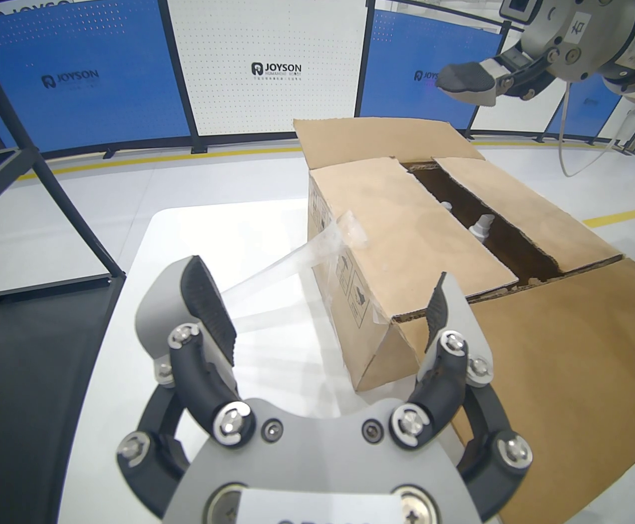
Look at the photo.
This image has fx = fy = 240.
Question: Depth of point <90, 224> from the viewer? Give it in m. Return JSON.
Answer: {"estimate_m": 1.47}

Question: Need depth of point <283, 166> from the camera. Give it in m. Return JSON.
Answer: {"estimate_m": 2.05}

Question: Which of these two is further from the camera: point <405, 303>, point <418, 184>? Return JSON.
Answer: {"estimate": "point <418, 184>"}

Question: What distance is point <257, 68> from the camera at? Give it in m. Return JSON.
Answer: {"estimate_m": 1.90}

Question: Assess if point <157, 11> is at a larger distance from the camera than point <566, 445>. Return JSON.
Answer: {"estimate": true}

